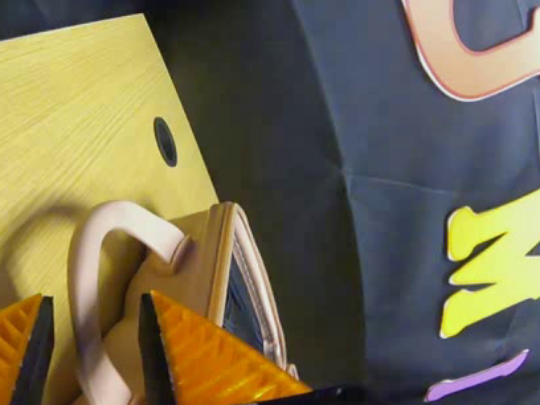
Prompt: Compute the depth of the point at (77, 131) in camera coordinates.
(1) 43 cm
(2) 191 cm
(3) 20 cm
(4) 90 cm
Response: (3)

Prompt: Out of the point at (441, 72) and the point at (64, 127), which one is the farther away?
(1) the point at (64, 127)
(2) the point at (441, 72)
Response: (2)

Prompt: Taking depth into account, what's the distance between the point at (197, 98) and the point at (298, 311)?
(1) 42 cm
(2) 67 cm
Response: (1)

